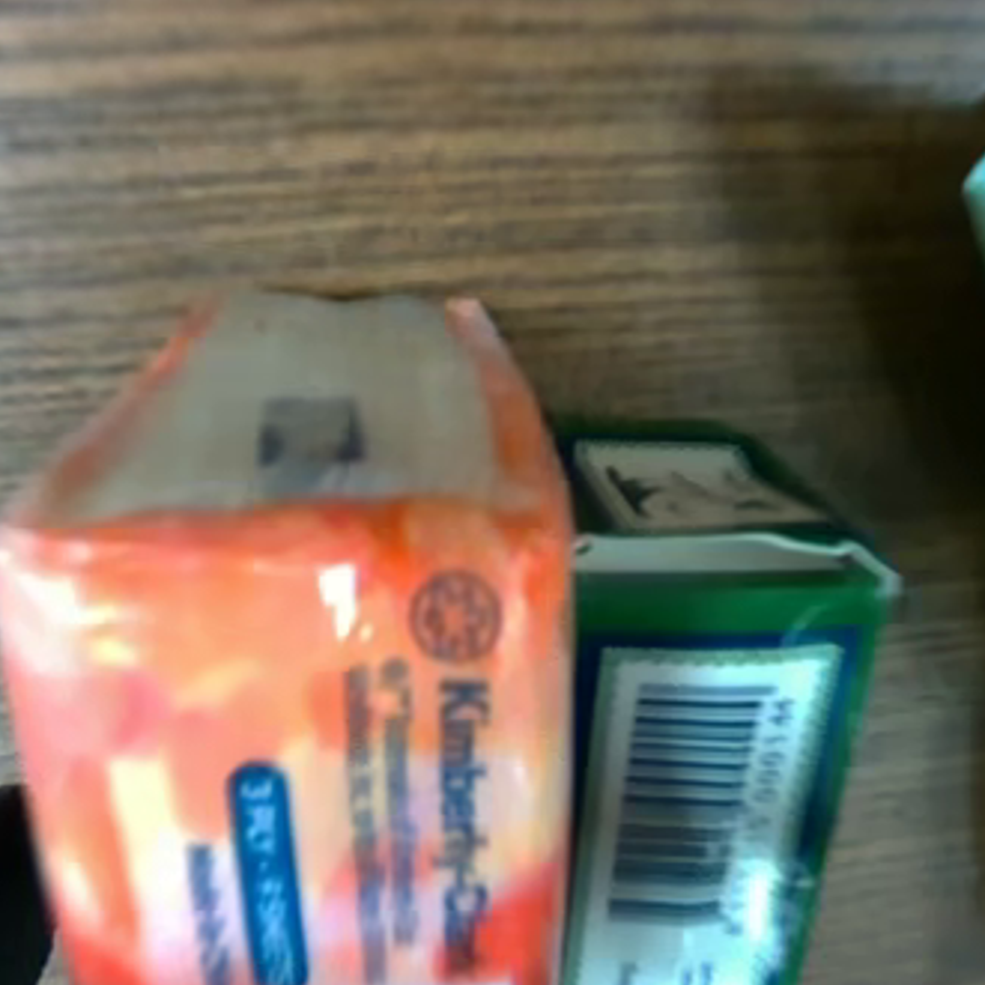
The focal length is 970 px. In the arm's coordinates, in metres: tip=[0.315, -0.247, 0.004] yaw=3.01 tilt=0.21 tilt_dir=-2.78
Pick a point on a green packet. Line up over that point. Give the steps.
Green packet: pixel (735, 592)
Where the gripper would land: (533, 838)
Gap right in the image ≈ 0.010 m
Gap up in the image ≈ 0.036 m
Image right, in the arm's axes = (cos(yaw), sin(yaw)) = (cos(3.01), sin(3.01)) = (-0.991, 0.131)
Image up, in the arm's axes = (-sin(yaw), cos(yaw)) = (-0.131, -0.991)
Move = gap right × image right + gap up × image up = 0.010 × (-0.991, 0.131) + 0.036 × (-0.131, -0.991) = (-0.015, -0.034) m
New position = tip + move = (0.315, -0.247) + (-0.015, -0.034) = (0.300, -0.281) m
Distance to move = √((-0.015)² + (-0.034)²) = 0.037 m
Lined up before moving (within 0.02 m)? 0.037 ≥ 0.02, so no
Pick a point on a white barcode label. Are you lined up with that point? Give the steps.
White barcode label: pixel (708, 720)
Where the gripper would land: (533, 838)
Gap right in the image ≈ 0.009 m
Gap up in the image ≈ 0.025 m
Image right, in the arm's axes = (cos(yaw), sin(yaw)) = (cos(3.01), sin(3.01)) = (-0.991, 0.131)
Image up, in the arm's axes = (-sin(yaw), cos(yaw)) = (-0.131, -0.991)
Move = gap right × image right + gap up × image up = 0.009 × (-0.991, 0.131) + 0.025 × (-0.131, -0.991) = (-0.012, -0.024) m
New position = tip + move = (0.315, -0.247) + (-0.012, -0.024) = (0.303, -0.271) m
Distance to move = √((-0.012)² + (-0.024)²) = 0.027 m
Lined up (within 0.02 m)? 0.027 ≥ 0.02, so no
